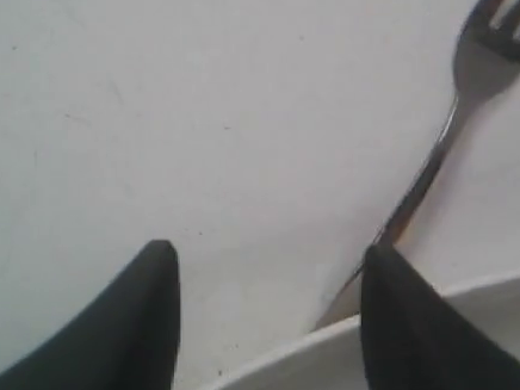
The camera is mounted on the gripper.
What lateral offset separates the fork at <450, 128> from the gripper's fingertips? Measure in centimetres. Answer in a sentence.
The TCP must translate sideways to align with the fork at <450, 128>, by 5.2 cm right.

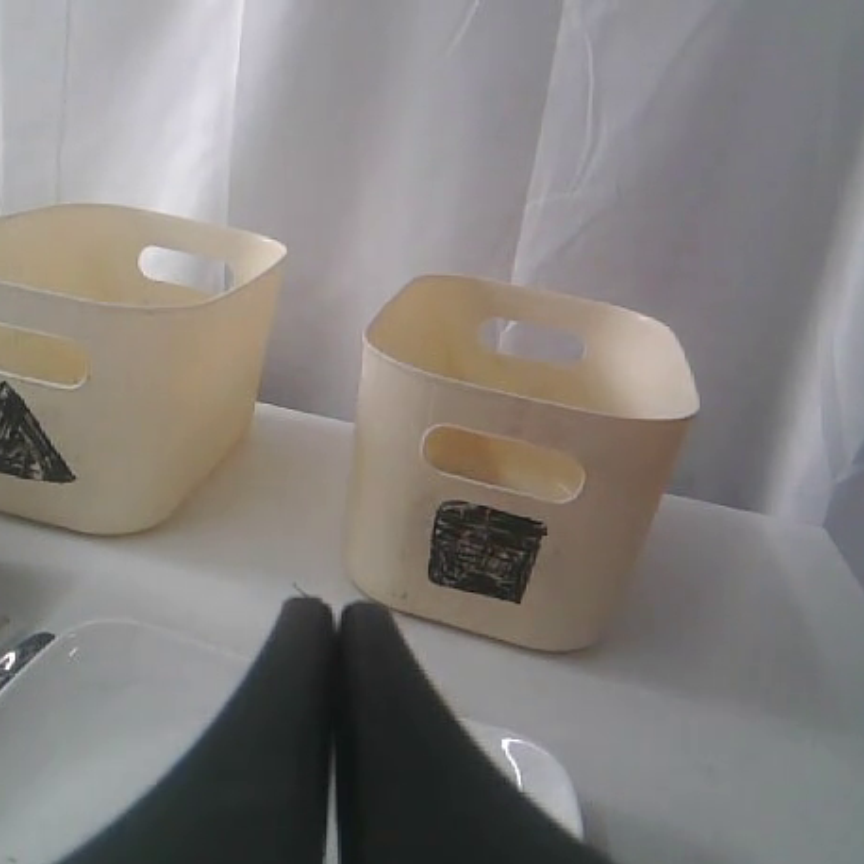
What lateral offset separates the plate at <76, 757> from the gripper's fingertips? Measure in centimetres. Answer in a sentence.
The TCP must translate sideways to align with the plate at <76, 757>, by 10.2 cm left.

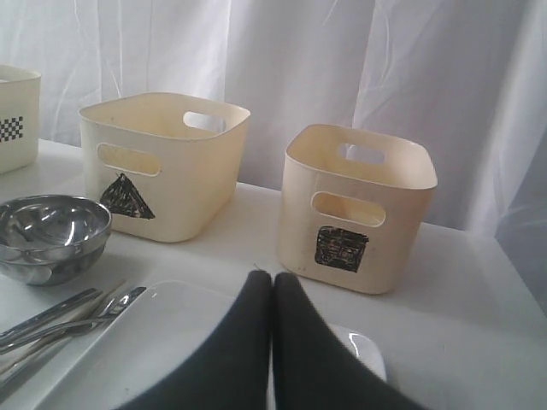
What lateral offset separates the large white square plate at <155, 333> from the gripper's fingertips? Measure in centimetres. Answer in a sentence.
The TCP must translate sideways to align with the large white square plate at <155, 333>, by 10.5 cm left.

